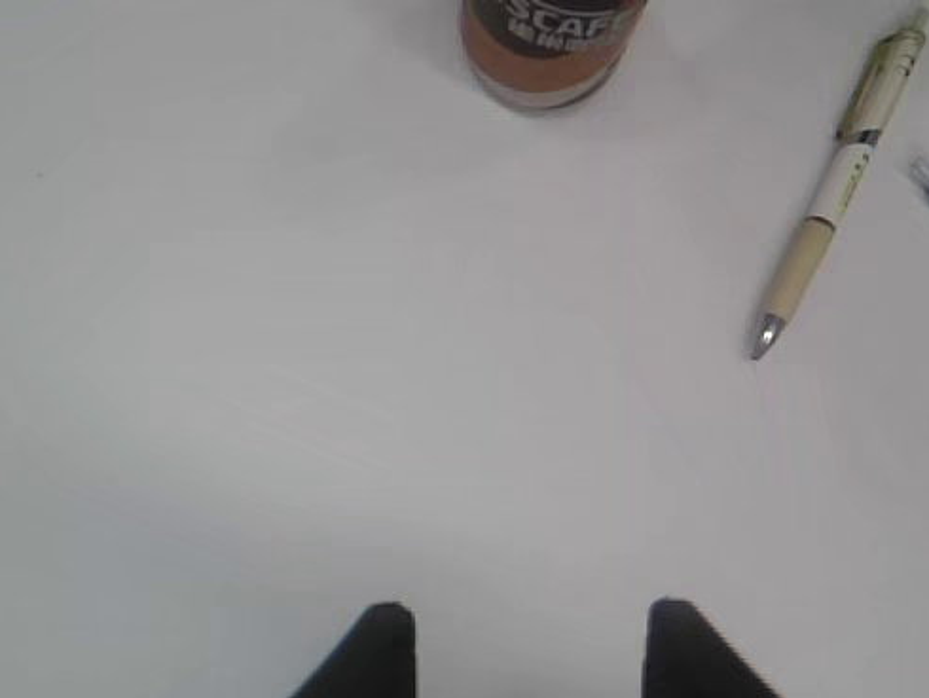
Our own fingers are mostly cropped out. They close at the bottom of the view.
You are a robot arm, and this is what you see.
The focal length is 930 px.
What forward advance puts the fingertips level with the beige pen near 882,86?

26 centimetres or so.

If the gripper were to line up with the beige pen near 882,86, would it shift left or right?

Hmm, right.

